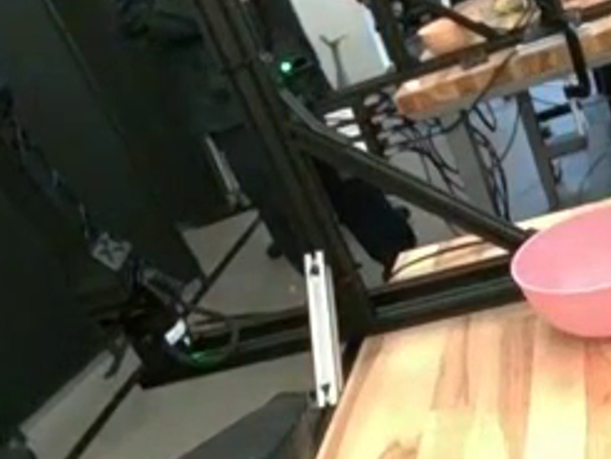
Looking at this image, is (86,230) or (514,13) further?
(514,13)

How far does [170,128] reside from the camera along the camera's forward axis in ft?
12.915

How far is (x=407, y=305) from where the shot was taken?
840mm

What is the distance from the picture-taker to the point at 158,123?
3.915m

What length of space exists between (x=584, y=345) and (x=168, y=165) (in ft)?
11.460

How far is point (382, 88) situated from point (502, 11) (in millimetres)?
359

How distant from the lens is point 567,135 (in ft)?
9.800

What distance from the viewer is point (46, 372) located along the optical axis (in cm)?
327.3

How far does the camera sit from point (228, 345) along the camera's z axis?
94.4 centimetres

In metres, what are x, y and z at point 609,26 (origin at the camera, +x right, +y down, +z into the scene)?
(0.613, -0.412, 1.596)

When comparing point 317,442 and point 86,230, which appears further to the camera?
point 86,230

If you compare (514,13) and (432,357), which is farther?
(514,13)

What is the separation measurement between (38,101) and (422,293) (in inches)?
113.37

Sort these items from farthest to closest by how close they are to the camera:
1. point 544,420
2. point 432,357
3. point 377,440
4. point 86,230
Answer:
point 86,230
point 432,357
point 377,440
point 544,420

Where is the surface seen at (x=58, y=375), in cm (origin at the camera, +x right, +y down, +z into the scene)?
(-93.9, 57.2, 331.1)

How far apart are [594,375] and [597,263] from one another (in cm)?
13.0

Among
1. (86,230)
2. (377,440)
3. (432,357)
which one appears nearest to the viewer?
(377,440)

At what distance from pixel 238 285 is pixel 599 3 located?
7.433 ft

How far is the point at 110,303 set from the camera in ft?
2.981

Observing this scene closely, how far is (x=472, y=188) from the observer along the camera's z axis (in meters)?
1.854

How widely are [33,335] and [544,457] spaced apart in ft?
9.752

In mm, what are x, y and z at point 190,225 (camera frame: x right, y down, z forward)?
(-569, -12, 4366)

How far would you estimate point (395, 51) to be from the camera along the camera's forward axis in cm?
196.3
